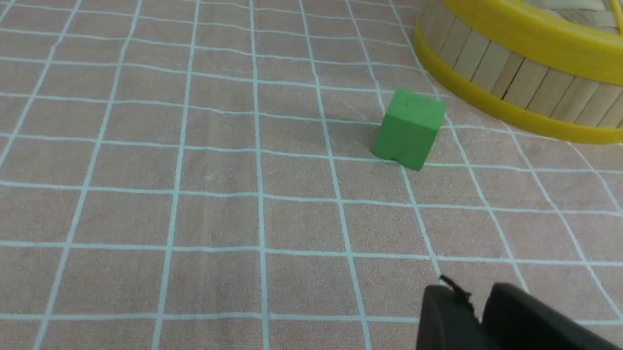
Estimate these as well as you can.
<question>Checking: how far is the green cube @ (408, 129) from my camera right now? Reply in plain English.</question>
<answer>The picture puts the green cube @ (408, 129) at a depth of 30.9 centimetres.</answer>
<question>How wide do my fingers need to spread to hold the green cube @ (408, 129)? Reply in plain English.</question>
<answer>Measured across, the green cube @ (408, 129) comes to 3.5 centimetres.</answer>
